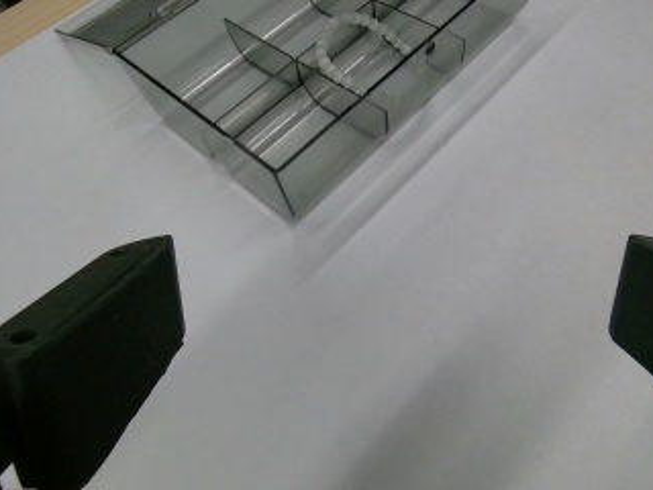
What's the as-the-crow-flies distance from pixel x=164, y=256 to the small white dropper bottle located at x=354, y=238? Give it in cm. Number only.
not in frame
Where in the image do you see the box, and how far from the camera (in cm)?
x=278, y=113, 23.9 centimetres
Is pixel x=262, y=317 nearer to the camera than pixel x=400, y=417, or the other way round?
pixel x=400, y=417
